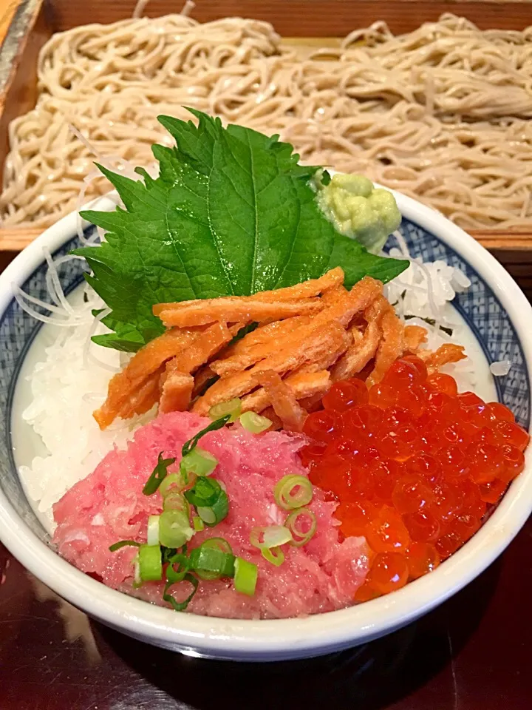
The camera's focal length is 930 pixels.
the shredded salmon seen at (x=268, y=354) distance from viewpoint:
196 mm
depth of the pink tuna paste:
177 mm
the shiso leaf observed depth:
217 mm
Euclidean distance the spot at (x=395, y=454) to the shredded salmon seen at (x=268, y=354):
34 mm
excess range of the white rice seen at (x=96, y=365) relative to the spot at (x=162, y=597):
55 mm
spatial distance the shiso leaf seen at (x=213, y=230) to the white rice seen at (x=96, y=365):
43 mm
